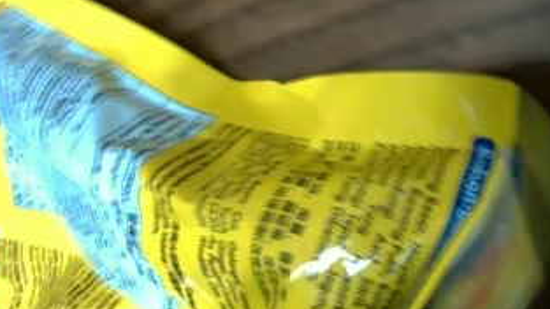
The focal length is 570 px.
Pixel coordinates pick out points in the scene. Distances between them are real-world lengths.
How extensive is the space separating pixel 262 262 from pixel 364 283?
15 mm

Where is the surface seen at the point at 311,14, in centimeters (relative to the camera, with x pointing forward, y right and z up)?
(9.9, 0.7, 2.4)

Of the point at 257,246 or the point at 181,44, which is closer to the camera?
the point at 257,246

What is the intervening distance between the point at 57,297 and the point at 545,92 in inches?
4.35

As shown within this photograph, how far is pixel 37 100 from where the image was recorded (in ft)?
0.40

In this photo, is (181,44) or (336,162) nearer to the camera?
(336,162)

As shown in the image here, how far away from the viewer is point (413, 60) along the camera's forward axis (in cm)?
8.8

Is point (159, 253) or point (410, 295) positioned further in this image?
point (159, 253)

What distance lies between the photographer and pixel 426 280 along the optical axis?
0.07 metres

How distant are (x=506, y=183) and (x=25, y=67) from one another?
0.10m

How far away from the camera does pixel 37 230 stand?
5.44 inches

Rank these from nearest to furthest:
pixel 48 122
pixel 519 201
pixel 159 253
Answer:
pixel 519 201, pixel 159 253, pixel 48 122

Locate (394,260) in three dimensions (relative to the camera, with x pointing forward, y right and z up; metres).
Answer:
(0.072, 0.015, -0.014)

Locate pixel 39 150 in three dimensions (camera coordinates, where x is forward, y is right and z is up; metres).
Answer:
(0.123, -0.049, 0.001)

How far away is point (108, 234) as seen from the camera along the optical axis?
11.0cm

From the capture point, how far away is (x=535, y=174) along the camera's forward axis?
0.07 metres

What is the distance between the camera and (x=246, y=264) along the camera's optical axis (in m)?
0.08

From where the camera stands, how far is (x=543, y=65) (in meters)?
0.08

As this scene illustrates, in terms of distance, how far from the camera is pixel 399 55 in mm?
90

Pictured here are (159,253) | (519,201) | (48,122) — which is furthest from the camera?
(48,122)

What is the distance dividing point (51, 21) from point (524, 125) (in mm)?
105
